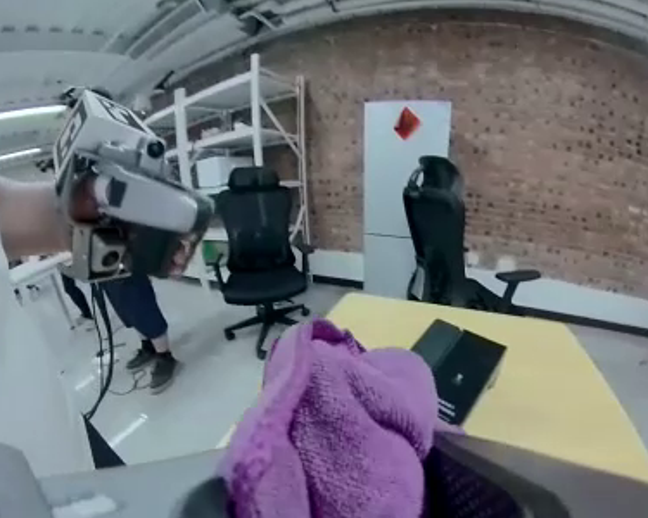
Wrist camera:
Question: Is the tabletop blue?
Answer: No, it's yellow.

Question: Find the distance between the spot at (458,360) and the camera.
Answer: 0.29 metres

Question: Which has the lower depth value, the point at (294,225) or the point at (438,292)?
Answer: the point at (438,292)

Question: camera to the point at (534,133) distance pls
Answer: 1.48 metres

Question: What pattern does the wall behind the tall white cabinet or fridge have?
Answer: It has a brick pattern.

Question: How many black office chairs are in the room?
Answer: There are two black office chairs.

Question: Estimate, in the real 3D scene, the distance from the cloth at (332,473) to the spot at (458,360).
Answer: 0.30 metres

